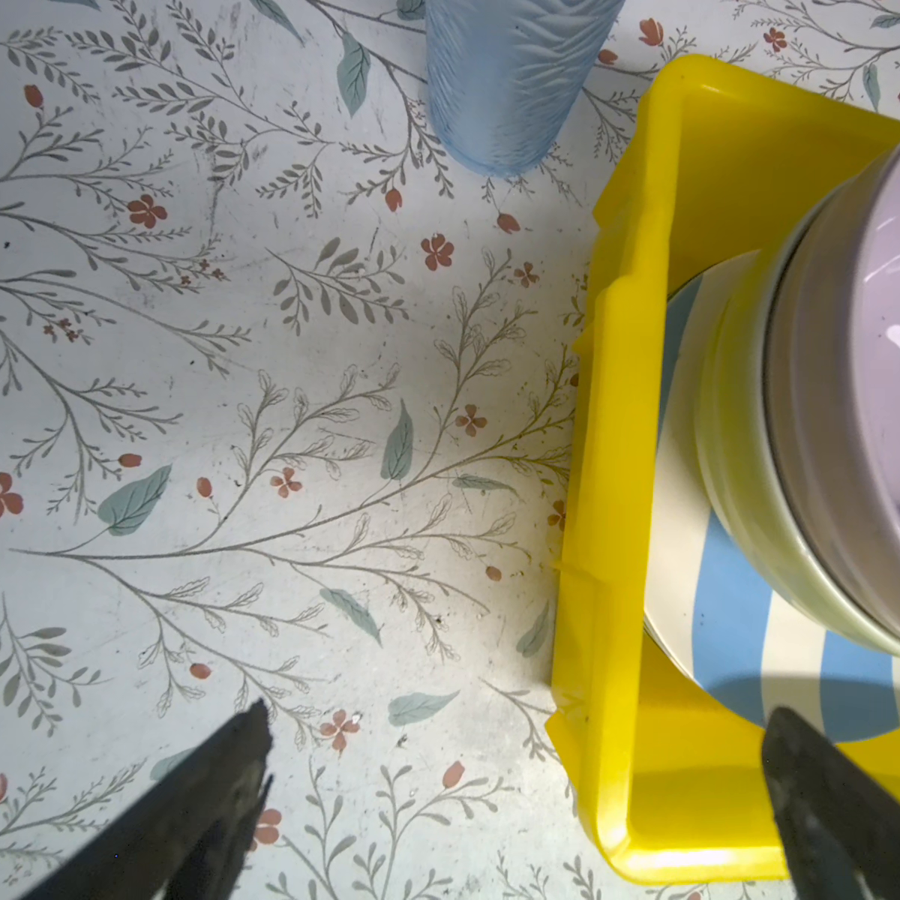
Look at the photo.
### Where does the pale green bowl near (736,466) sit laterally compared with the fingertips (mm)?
right by 70 millimetres

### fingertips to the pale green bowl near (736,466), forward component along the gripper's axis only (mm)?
about 73 millimetres

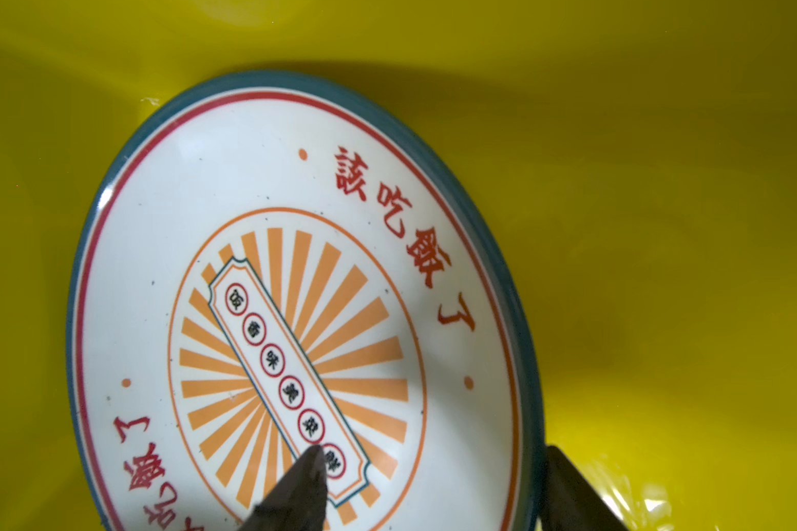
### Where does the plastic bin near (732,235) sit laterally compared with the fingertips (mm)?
right by 92 millimetres

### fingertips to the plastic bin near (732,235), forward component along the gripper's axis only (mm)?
about 35 millimetres

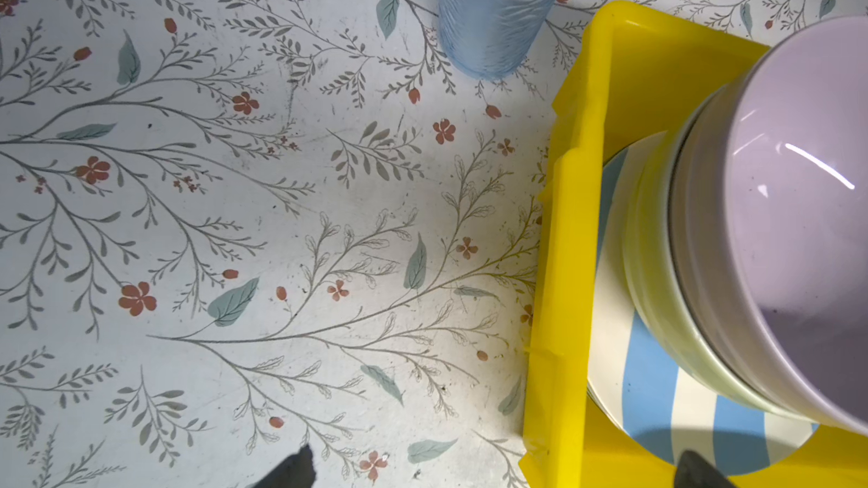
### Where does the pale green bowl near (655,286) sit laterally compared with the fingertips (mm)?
right by 73 millimetres

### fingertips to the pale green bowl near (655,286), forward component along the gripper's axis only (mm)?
about 76 millimetres

